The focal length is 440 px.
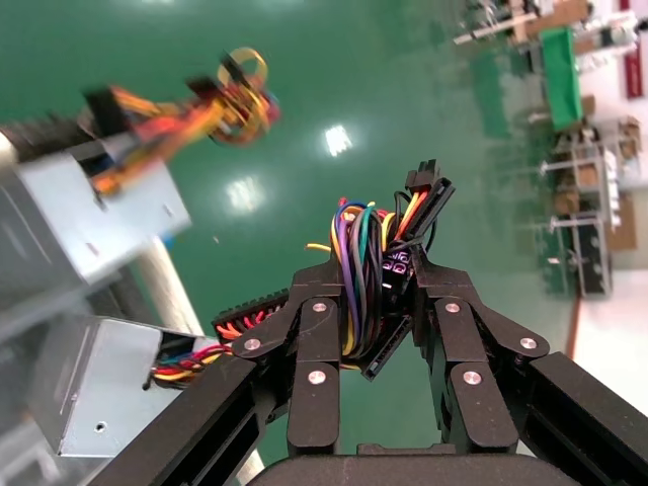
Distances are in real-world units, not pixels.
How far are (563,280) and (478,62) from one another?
3091mm

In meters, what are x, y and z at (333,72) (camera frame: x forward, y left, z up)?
(1.990, -0.046, 0.767)

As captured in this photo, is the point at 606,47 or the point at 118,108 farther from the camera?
the point at 606,47

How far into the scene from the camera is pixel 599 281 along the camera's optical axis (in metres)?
5.24

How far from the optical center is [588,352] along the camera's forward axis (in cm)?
480.1

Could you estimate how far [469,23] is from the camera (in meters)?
3.46

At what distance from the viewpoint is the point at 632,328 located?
15.715 feet

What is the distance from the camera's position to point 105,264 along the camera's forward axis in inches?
9.61

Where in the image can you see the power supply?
(102, 380)

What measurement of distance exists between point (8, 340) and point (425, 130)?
2.60m

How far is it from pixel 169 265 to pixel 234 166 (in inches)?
46.05

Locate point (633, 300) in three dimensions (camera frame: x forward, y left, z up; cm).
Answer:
(508.7, -373.1, -68.9)

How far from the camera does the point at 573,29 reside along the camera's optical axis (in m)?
4.18

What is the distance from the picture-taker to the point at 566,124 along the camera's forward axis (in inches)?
173.87

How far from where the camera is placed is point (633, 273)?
5.40 meters

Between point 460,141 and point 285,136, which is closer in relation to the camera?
point 285,136

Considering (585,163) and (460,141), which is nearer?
(460,141)

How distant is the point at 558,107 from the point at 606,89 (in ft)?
4.12
